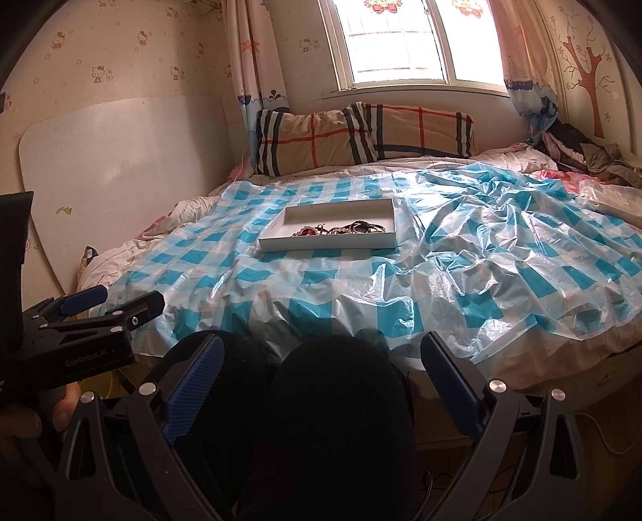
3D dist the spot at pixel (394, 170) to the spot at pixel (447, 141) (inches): 16.0
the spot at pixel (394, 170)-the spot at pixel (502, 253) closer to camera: spot at pixel (502, 253)
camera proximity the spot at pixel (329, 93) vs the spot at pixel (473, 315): spot at pixel (473, 315)
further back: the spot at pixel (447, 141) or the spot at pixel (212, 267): spot at pixel (447, 141)
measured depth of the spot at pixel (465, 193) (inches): 23.4
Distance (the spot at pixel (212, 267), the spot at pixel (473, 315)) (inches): 19.8
